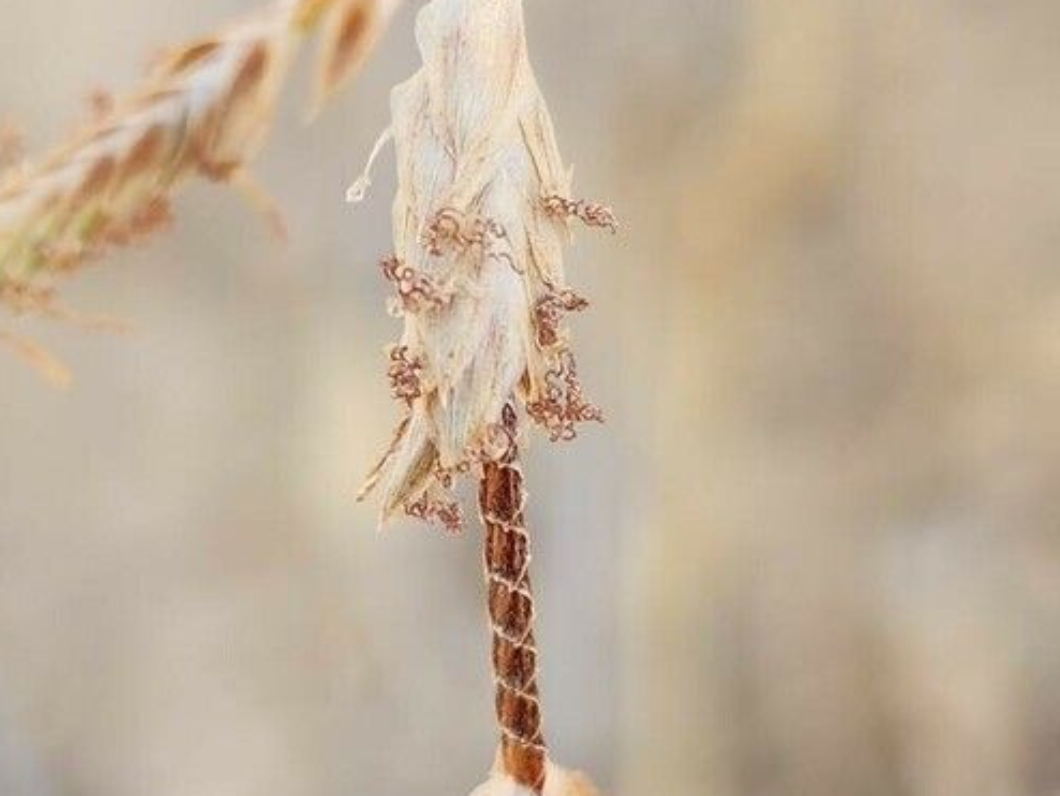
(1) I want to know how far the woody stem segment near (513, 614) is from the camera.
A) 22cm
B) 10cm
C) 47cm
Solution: B) 10cm
